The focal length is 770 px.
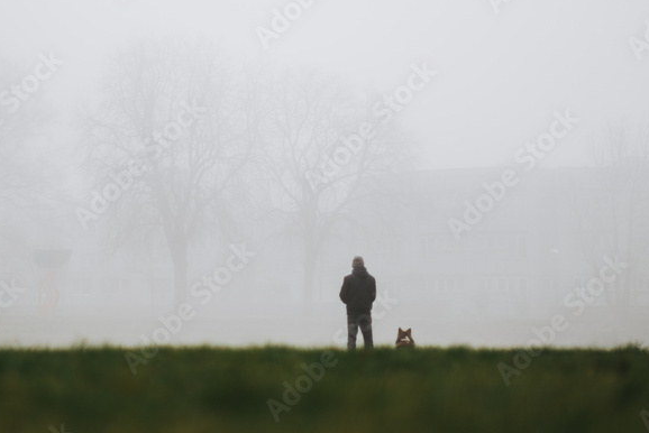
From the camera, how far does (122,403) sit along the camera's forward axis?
517 centimetres

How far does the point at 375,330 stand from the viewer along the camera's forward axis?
5112 centimetres

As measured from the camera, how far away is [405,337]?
1375cm

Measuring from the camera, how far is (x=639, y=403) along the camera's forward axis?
5.73m

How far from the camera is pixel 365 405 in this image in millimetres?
5410

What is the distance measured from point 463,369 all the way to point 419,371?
44 centimetres

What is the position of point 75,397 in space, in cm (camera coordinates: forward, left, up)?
(524, 171, -125)

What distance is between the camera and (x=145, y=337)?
118 feet

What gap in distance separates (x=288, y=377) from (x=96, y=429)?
2382mm

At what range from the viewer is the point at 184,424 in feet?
14.9

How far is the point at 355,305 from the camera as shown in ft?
48.6

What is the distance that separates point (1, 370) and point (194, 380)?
75.6 inches

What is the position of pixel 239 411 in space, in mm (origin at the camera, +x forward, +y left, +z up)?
(5311, 584, -1320)

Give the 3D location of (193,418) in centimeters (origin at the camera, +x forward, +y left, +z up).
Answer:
(479, 81, -125)

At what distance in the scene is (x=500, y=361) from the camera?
28.4 feet

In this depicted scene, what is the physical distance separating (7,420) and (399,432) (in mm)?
2303

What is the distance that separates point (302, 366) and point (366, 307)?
23.9 ft
